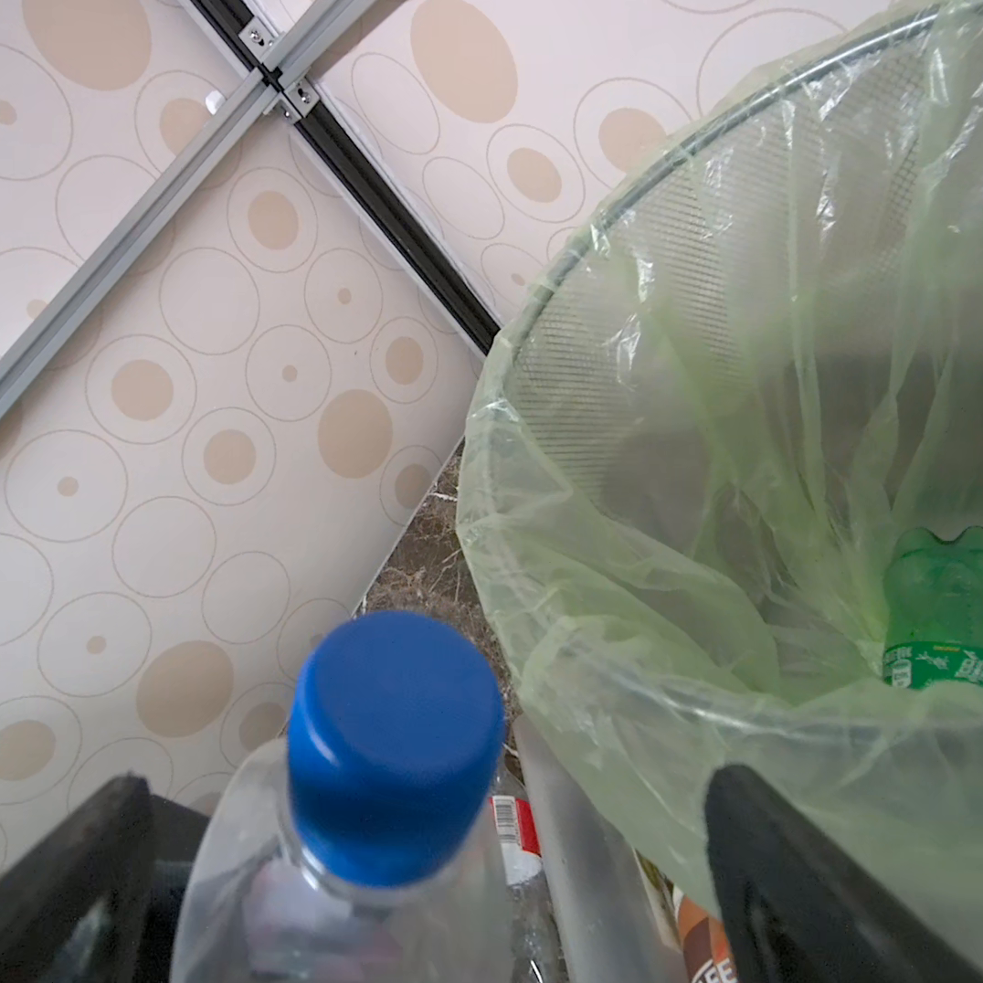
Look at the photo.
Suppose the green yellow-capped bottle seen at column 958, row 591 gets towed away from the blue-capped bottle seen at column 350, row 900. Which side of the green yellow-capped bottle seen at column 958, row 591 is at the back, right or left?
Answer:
left
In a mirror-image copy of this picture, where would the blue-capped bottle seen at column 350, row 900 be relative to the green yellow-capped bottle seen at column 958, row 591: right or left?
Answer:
right
